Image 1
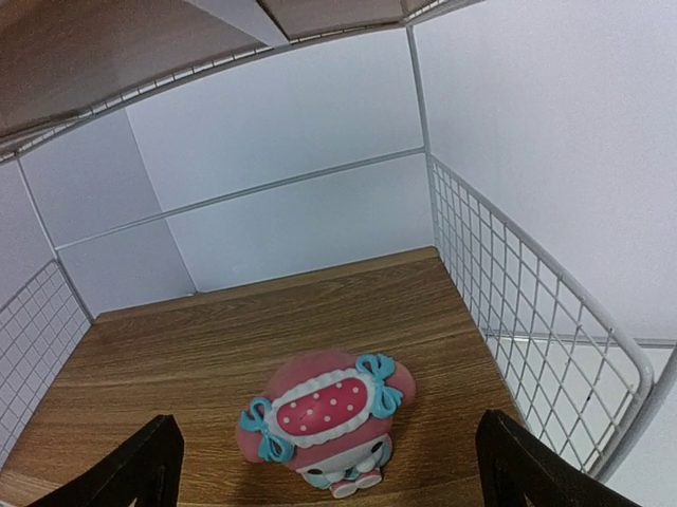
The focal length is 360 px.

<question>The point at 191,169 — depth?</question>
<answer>About 62.9 centimetres.</answer>
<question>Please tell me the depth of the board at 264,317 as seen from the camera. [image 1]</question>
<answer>About 22.6 centimetres.</answer>
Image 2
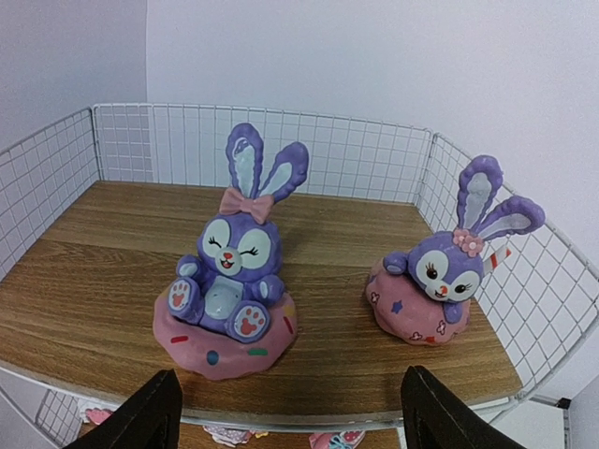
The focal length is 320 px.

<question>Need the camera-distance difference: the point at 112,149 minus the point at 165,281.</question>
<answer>About 46.1 centimetres.</answer>
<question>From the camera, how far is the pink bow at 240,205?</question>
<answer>About 13.3 centimetres.</answer>
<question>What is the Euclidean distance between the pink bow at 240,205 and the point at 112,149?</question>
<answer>About 63.9 centimetres.</answer>
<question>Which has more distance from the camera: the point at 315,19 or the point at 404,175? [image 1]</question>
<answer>The point at 404,175.</answer>
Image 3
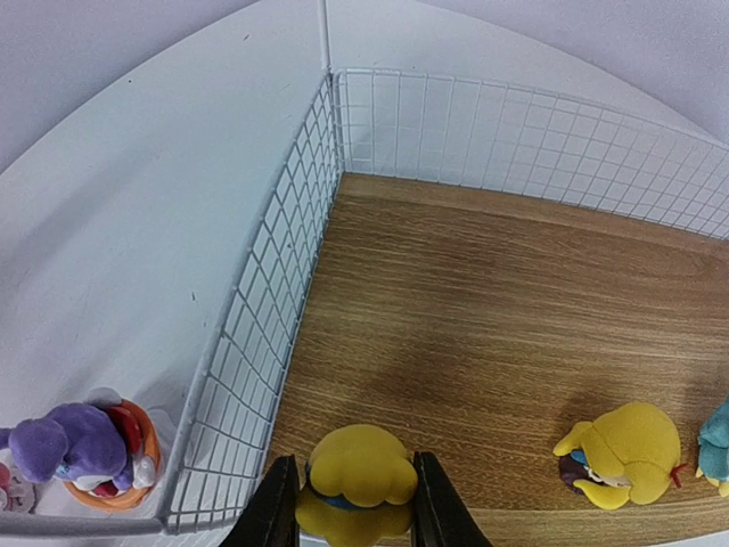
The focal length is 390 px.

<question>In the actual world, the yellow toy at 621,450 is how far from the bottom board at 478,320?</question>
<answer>About 9.1 centimetres.</answer>
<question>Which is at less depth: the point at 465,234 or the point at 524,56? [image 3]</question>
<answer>The point at 465,234.</answer>
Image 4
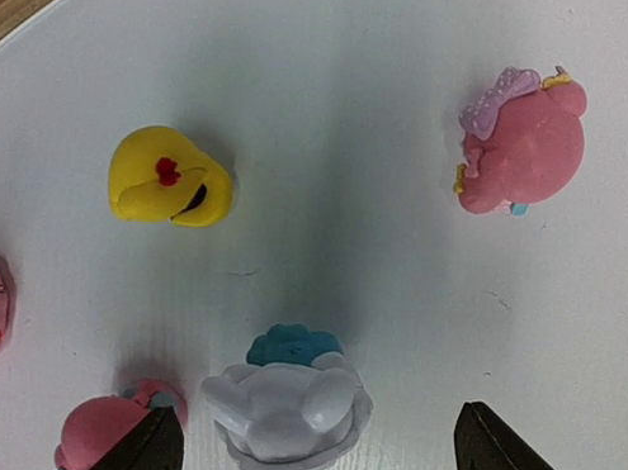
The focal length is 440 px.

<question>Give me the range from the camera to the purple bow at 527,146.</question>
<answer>About 12.0 centimetres.</answer>
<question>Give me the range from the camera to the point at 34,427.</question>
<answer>About 18.6 centimetres.</answer>
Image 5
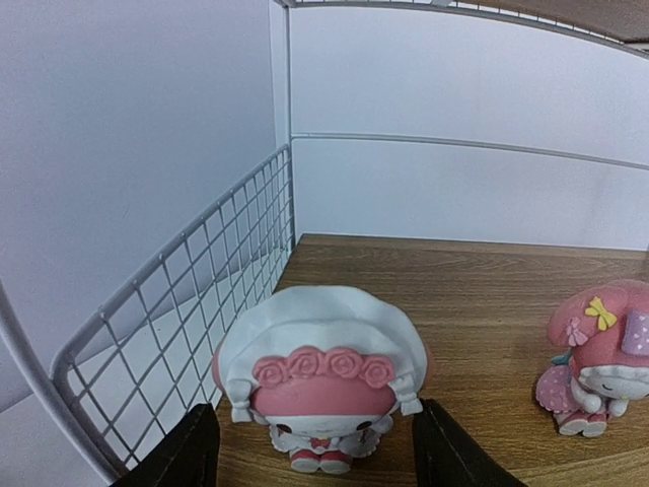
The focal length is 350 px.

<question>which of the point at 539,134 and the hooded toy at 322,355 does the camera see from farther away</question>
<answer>The point at 539,134.</answer>
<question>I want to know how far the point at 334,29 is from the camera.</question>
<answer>About 51.4 centimetres.</answer>
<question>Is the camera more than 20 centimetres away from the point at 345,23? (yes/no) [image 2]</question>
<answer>Yes.</answer>
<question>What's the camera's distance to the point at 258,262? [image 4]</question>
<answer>About 18.1 centimetres.</answer>
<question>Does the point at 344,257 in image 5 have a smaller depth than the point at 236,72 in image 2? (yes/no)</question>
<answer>Yes.</answer>
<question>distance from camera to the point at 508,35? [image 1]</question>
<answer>About 31.2 centimetres.</answer>
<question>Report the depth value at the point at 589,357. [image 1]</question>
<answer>About 39.6 centimetres.</answer>
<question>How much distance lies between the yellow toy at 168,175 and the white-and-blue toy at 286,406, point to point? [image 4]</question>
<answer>About 7.9 centimetres.</answer>
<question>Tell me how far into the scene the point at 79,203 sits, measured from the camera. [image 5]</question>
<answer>About 40.2 centimetres.</answer>
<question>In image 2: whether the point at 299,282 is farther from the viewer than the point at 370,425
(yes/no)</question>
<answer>Yes.</answer>
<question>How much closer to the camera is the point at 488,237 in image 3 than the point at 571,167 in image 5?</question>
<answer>19.9 centimetres.</answer>
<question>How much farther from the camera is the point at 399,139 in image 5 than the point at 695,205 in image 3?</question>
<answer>35.6 centimetres.</answer>
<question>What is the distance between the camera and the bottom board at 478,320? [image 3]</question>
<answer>About 17.7 centimetres.</answer>
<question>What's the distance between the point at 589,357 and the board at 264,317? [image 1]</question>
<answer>About 44.1 centimetres.</answer>
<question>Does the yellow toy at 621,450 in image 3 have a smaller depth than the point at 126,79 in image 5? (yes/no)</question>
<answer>Yes.</answer>
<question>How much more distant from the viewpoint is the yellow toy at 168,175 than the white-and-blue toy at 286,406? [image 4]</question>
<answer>About 2.0 centimetres.</answer>
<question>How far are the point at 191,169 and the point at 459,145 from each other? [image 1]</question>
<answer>About 46.8 centimetres.</answer>
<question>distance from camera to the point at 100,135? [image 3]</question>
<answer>About 29.8 centimetres.</answer>
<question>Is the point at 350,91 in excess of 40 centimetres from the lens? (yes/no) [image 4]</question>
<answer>No.</answer>
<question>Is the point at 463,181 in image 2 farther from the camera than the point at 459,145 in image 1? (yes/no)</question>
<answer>No.</answer>
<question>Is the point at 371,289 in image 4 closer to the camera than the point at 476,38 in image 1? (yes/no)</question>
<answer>Yes.</answer>
